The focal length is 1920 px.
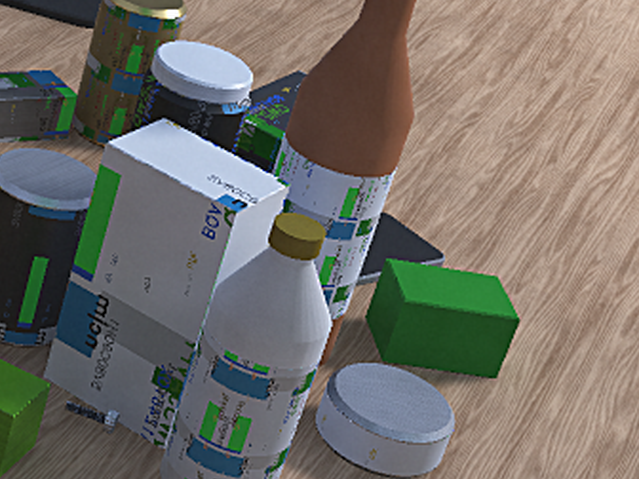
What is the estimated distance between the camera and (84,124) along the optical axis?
4.921 ft

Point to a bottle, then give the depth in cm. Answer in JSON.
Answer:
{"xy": [250, 377], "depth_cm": 107.9}

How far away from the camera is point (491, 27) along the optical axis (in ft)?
6.587

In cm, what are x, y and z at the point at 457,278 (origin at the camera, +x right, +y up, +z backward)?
(9.7, -2.8, -136.7)

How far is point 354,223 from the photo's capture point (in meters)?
1.247

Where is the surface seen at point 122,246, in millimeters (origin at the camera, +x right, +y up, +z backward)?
(-117, -4, -1137)

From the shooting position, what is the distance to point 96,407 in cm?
118.3

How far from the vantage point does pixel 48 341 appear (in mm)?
1224

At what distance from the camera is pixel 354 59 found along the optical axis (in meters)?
1.209

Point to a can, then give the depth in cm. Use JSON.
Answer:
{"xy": [124, 54], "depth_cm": 146.5}

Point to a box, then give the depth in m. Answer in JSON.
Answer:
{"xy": [154, 268], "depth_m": 1.130}

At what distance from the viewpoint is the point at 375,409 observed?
121.3 cm

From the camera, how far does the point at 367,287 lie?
1429 mm
